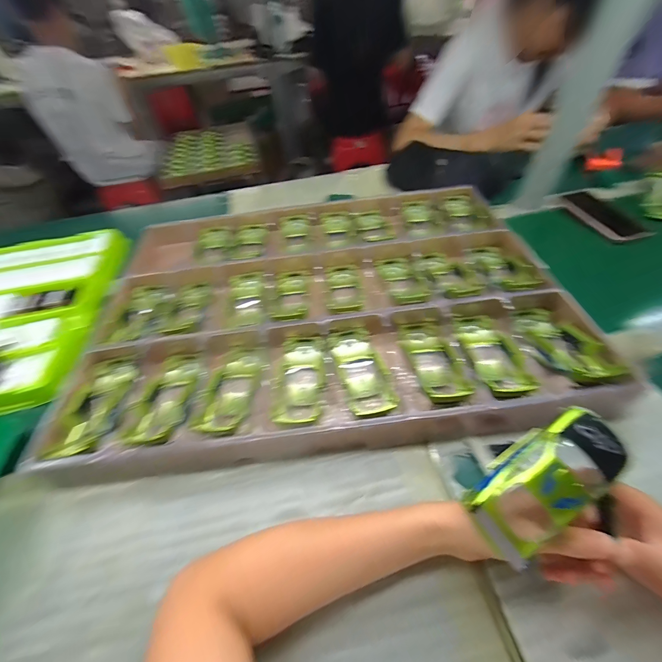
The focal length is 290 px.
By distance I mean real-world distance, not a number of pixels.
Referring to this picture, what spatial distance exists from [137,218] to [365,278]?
1.248 metres

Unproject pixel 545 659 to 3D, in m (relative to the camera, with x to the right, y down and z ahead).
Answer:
(0.168, 0.258, 0.230)

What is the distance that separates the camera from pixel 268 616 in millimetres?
215

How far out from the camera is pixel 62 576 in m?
0.279

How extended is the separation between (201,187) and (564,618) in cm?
174.2

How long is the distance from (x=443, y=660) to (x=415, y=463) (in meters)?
0.144

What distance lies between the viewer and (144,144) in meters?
1.483

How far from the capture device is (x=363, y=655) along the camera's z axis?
226mm

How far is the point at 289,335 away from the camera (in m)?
0.412

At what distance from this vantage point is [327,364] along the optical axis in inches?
14.63

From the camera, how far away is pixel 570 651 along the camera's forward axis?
22.7cm

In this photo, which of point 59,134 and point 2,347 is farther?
point 59,134

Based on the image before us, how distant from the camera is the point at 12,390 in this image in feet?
1.214

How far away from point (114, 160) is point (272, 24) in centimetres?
123.9

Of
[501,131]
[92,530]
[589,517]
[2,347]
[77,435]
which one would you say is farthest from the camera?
[501,131]

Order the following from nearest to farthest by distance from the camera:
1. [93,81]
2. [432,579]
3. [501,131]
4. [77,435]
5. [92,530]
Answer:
[432,579], [92,530], [77,435], [501,131], [93,81]

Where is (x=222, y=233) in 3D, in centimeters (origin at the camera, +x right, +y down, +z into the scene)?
(-21.2, -19.1, 57.3)

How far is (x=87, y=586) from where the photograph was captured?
0.274 m

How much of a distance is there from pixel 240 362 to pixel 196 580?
23.8 centimetres

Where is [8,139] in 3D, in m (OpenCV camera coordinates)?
(-1.962, -1.166, 1.777)

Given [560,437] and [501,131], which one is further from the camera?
[501,131]

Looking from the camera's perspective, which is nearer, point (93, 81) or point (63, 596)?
point (63, 596)

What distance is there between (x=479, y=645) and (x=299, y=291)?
16.99 inches
